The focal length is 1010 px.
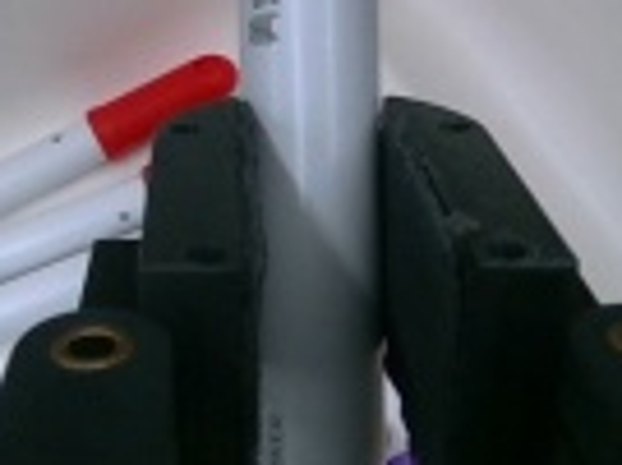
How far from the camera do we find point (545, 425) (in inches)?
3.19

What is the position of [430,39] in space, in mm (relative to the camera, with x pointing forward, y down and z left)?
(304, -59, -36)

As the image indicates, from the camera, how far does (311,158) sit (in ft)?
0.312

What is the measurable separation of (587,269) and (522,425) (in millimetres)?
205

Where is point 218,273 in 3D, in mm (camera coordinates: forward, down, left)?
(75, 3, 7)

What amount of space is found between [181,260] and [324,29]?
0.096 feet

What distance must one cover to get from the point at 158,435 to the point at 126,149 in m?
0.237

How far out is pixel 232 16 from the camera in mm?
306

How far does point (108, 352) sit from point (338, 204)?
3.2 cm

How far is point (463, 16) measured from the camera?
0.977 feet

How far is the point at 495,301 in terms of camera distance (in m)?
0.077

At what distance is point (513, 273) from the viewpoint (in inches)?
3.00

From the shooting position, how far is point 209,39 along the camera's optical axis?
30.7 centimetres

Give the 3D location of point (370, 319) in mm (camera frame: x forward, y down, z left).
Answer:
(100, 8, -6)

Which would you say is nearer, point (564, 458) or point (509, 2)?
point (564, 458)

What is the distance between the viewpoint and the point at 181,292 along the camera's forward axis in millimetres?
75

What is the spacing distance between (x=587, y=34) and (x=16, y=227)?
16.4 centimetres

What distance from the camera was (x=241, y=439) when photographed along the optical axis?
0.261 ft

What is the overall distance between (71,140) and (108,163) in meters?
0.013

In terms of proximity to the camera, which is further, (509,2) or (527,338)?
(509,2)
